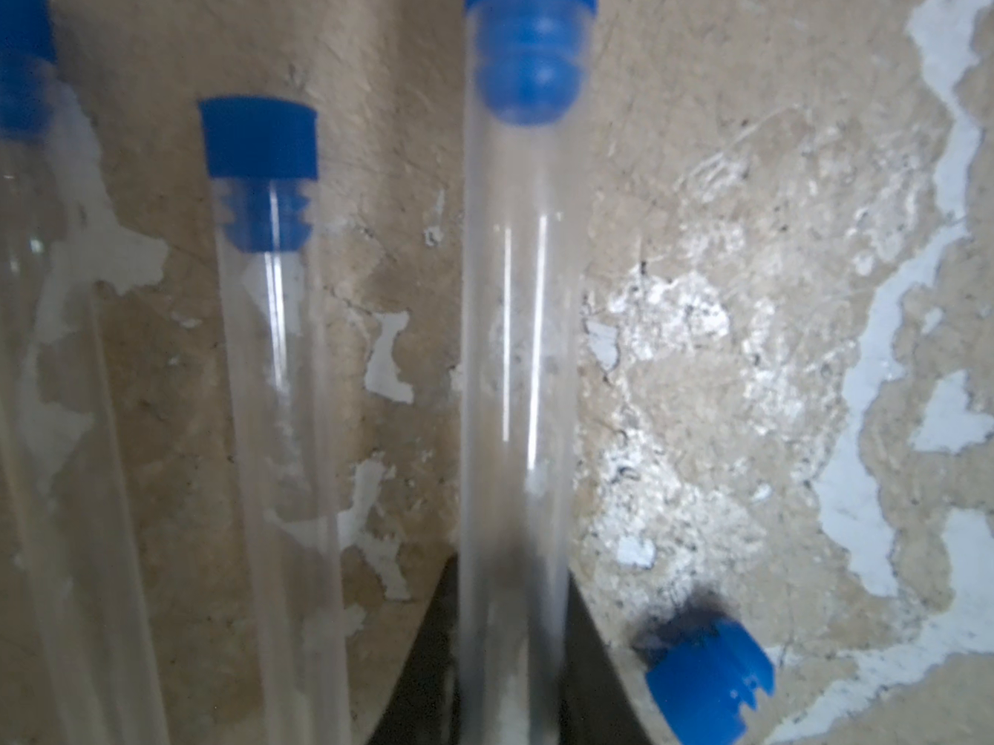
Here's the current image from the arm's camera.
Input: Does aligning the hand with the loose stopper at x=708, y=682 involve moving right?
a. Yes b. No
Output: a
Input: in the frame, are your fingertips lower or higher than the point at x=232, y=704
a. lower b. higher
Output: b
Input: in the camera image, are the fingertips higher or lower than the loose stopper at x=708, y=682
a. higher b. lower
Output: a
